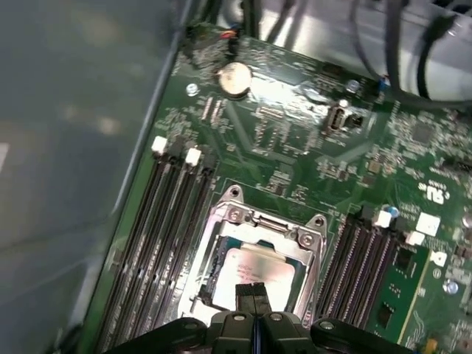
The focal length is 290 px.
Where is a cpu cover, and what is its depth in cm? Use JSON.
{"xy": [259, 228], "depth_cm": 17.8}
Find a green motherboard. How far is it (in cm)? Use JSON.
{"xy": [296, 147], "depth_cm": 18.4}
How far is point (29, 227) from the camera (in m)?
0.103
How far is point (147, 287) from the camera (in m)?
0.182
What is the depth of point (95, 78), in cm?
11.3
